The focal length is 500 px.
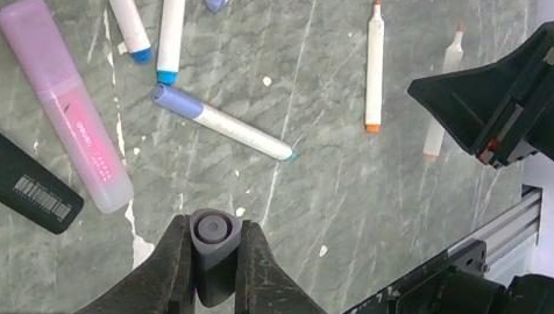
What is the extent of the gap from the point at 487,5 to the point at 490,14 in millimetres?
15

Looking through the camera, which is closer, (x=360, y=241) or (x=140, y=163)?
(x=140, y=163)

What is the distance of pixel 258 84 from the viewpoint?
355 millimetres

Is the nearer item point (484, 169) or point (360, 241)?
point (360, 241)

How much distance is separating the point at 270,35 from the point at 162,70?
3.78 inches

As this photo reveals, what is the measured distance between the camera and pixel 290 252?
0.404 meters

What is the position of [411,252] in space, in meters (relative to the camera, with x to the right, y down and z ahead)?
(0.142, 0.102, 0.540)

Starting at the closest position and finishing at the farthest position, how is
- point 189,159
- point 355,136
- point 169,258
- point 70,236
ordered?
1. point 169,258
2. point 70,236
3. point 189,159
4. point 355,136

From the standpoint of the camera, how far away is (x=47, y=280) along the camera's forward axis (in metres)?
0.267

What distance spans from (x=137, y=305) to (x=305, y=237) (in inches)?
13.37

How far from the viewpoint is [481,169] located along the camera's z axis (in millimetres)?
628

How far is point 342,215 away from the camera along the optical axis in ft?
1.465

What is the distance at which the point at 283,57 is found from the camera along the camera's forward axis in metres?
0.367

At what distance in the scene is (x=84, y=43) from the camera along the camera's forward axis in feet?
0.865

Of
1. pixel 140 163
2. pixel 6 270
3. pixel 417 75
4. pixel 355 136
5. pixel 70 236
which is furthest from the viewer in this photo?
pixel 417 75

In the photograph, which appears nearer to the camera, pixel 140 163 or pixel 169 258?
pixel 169 258

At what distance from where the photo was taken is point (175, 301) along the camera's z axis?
0.084m

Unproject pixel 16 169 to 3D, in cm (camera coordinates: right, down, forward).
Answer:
(-12.6, 0.6, 23.5)

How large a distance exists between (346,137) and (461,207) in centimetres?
24.9

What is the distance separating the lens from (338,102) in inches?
16.46

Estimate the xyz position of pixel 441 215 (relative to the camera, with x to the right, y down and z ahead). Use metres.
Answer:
(0.184, 0.066, 0.574)

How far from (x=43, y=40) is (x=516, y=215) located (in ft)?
2.233

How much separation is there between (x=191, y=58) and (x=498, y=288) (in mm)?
419
